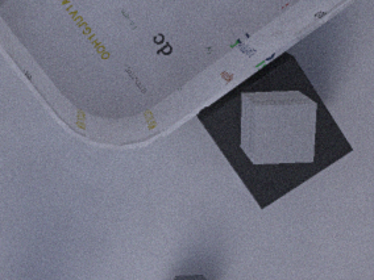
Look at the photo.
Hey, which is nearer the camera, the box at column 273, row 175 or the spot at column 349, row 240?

The box at column 273, row 175

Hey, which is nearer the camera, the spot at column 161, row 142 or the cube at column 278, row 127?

The cube at column 278, row 127

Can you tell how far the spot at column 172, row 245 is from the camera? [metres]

0.452 metres

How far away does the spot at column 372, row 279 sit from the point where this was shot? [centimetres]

48.0 centimetres

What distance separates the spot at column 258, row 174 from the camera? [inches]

15.1 inches

